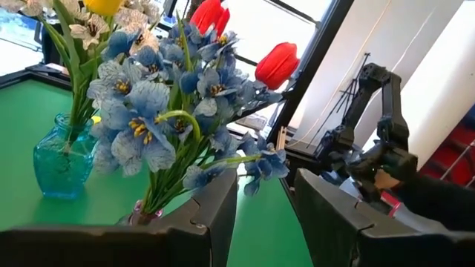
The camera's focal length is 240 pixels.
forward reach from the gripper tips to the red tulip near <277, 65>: 0.12 m
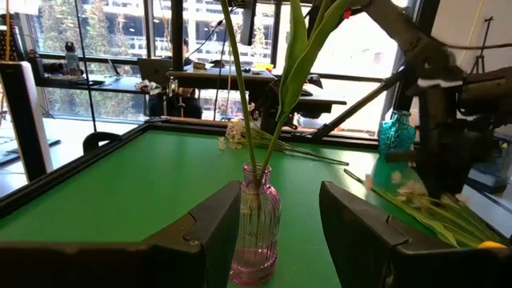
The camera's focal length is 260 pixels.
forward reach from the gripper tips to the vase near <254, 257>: 0.11 m
